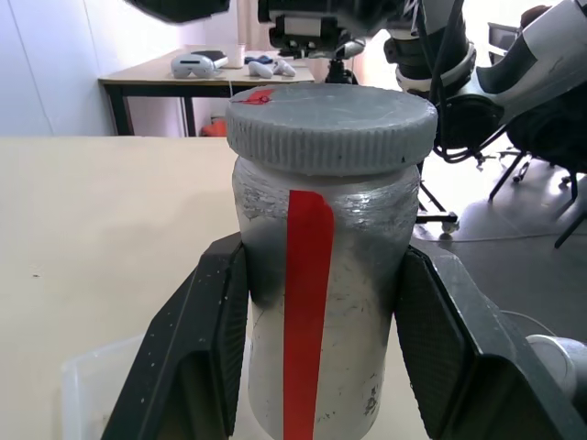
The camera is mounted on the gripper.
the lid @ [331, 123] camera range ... 66 mm
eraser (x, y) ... not in frame
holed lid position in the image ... not visible
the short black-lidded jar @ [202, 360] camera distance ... not visible
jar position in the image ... [322, 302]
